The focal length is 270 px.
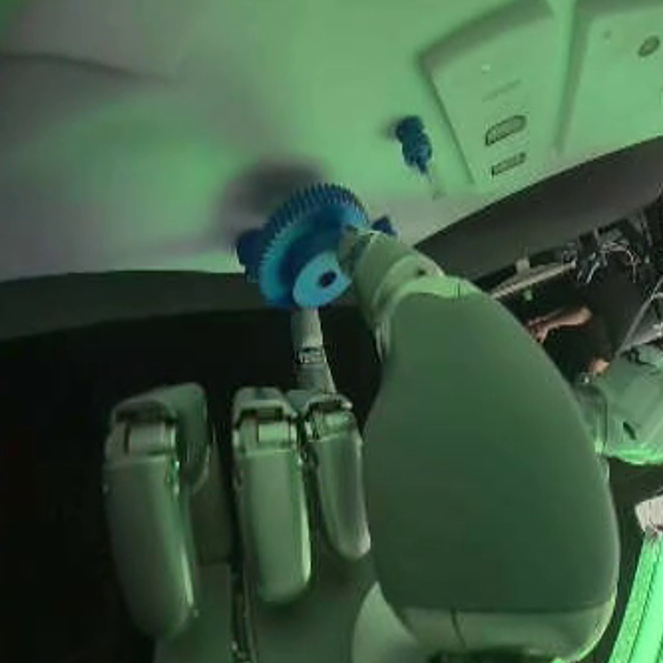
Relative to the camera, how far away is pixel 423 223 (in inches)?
8.62

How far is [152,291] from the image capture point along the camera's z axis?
182 mm

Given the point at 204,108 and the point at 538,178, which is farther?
the point at 538,178

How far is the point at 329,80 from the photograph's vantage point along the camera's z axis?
0.266ft

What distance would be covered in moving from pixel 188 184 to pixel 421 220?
6.92 inches

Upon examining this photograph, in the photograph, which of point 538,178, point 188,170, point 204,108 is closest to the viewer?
point 204,108

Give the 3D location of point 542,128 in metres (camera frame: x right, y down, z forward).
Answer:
(0.112, -0.096, 0.105)

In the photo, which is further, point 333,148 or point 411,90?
point 333,148

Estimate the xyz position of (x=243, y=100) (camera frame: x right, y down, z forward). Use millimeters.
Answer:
(-32, -63, 79)

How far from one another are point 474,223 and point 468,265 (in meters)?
0.186

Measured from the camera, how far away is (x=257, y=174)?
11.5 cm

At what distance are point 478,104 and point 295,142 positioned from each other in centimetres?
8.0

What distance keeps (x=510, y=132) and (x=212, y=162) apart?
144 millimetres

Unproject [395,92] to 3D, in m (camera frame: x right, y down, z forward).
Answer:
(0.022, -0.077, 0.091)

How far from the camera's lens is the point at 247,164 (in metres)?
0.108

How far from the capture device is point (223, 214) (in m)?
0.132

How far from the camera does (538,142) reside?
11.6 centimetres

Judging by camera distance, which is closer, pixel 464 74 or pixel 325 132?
pixel 464 74

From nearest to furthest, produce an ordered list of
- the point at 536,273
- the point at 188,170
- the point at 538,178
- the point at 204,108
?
1. the point at 204,108
2. the point at 188,170
3. the point at 538,178
4. the point at 536,273

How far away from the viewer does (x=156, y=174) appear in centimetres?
9.0

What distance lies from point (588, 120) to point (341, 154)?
14.8cm

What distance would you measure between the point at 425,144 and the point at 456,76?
0.101 feet

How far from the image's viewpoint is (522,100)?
0.087m
